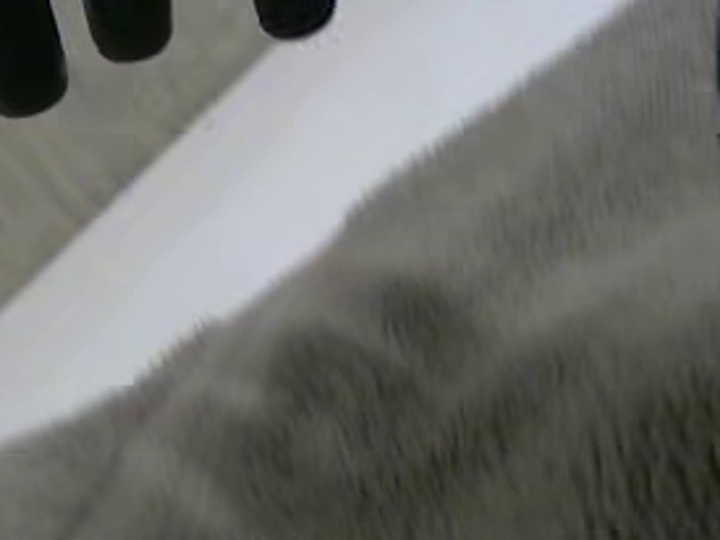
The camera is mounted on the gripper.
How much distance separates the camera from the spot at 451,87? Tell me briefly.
The camera is separated from the spot at 451,87 by 16.1 inches.
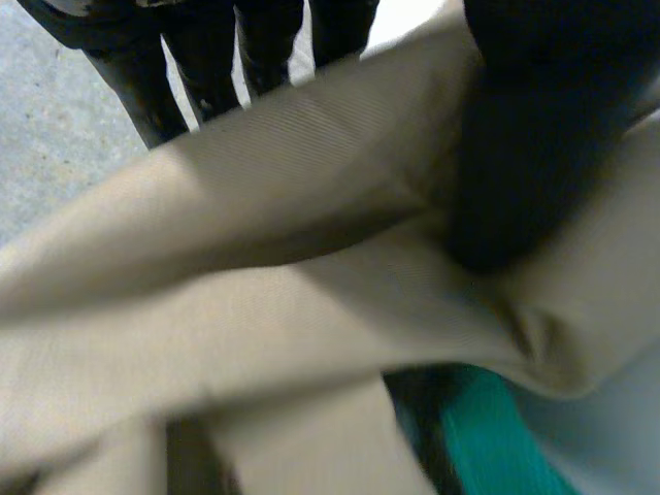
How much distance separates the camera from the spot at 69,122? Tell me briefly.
The camera is separated from the spot at 69,122 by 17.0 inches.
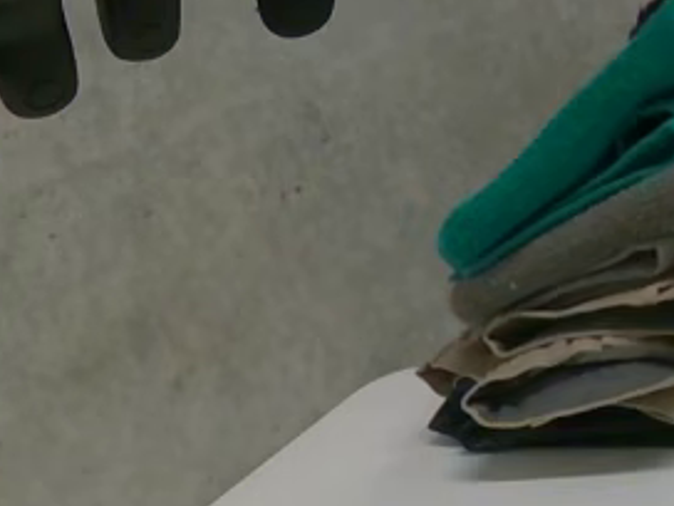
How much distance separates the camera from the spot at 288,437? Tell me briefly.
The camera is separated from the spot at 288,437 by 35.9 inches.
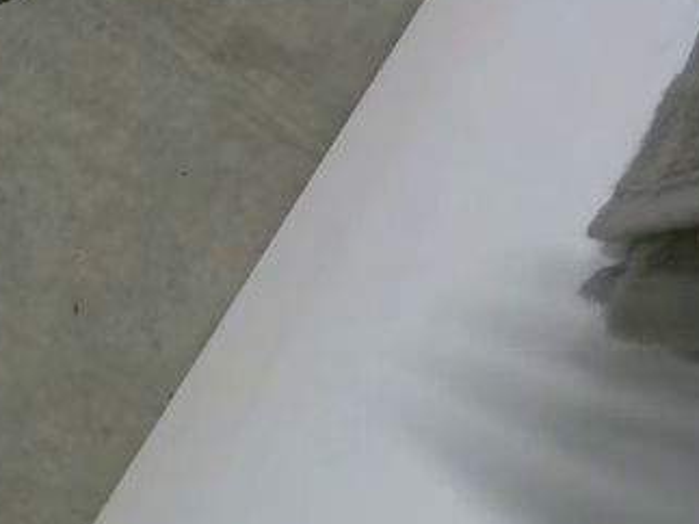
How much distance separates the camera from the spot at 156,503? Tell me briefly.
The camera is separated from the spot at 156,503 by 21.9 inches.
